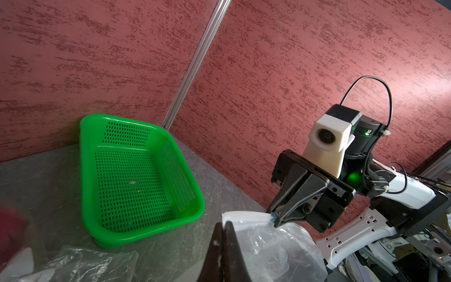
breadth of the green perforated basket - 27.6 centimetres
